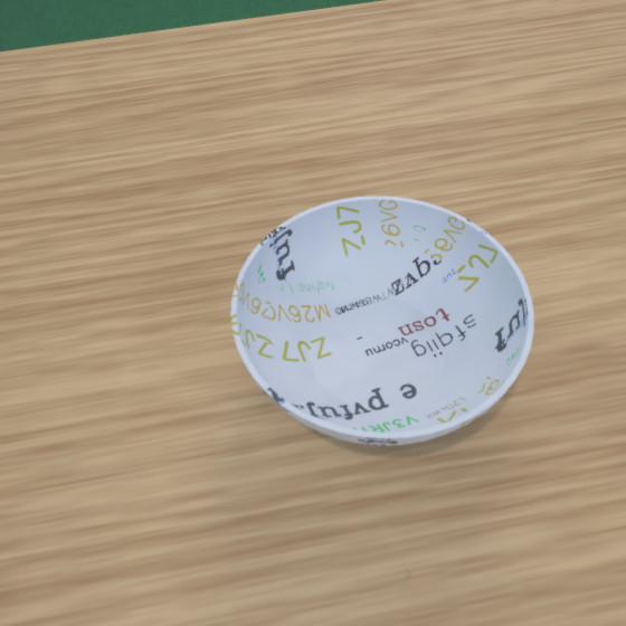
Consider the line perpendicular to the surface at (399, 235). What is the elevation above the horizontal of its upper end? 34 deg
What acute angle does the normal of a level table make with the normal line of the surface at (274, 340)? 45 deg
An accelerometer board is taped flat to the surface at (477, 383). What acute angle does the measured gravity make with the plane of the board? 43 deg
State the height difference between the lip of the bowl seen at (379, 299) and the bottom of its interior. 3.8 cm
